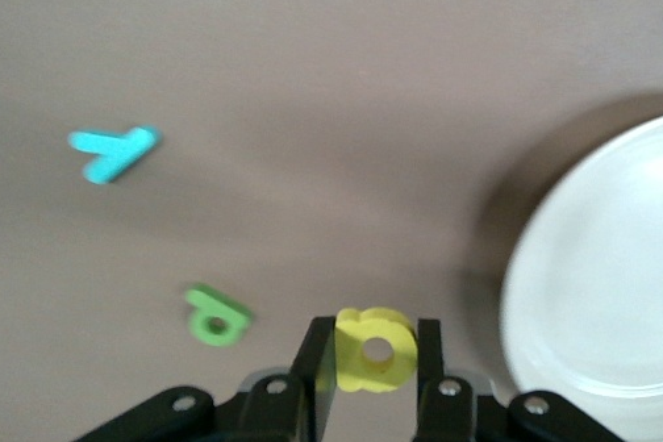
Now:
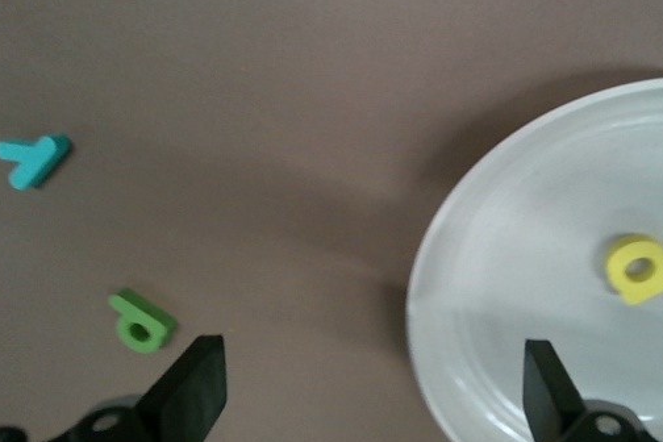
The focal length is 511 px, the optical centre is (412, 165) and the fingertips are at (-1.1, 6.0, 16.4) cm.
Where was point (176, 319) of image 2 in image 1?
[256, 312]
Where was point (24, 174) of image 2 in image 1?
[104, 166]
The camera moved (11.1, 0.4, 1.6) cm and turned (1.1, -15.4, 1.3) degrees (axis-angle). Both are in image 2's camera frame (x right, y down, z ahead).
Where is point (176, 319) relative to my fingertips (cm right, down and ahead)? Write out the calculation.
Same point in image 1: (256, 312)
Lens distortion: small
With the camera's turn undone = (256, 312) rotated by (-1.1, 15.4, -1.3) degrees = (401, 318)
Disparity in x = 401 − 176 = 225 px
Pixels from centre = 401 − 412 = -11 px
Depth = (focal length × move right − pixels from centre × move ahead) / disparity = (511 × 11.1 − (-11) × 1.6) / 225 = (5672.1 − (-17.6)) / 225 = 5689.7 / 225 = 25.3 cm
Right of the camera = (x − centre x) × depth / focal length = (176 − 412) × 25.3 / 511 = -11.7 cm
Down from the camera = (y − centre y) × depth / focal length = (319 − 165) × 25.3 / 511 = 7.6 cm
Offset = (right, down, depth) − fingertips = (-11.7, 7.6, 25.3) − (-1.1, 6.0, 16.4) = (-10.6, 1.6, 8.9) cm
Would the fingertips close on that exact spot? no
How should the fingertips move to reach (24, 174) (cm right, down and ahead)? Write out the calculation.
Same point in image 1: (104, 166)
Lens distortion: small
With the camera's turn undone = (104, 166) rotated by (-1.1, 15.4, -1.3) degrees = (269, 180)
Disparity in x = 269 − 24 = 245 px
Pixels from centre = 269 − 412 = -143 px
Depth = (focal length × move right − pixels from centre × move ahead) / disparity = (511 × 11.1 − (-143) × 1.6) / 245 = (5672.1 − (-228.8)) / 245 = 5900.9 / 245 = 24.1 cm
Right of the camera ≈ -18.6 cm
Down from the camera ≈ 0.4 cm
Offset = (right, down, depth) − fingertips = (-18.6, 0.4, 24.1) − (-1.1, 6.0, 16.4) = (-17.5, -5.6, 7.7) cm
Would the fingertips close on that exact spot? no
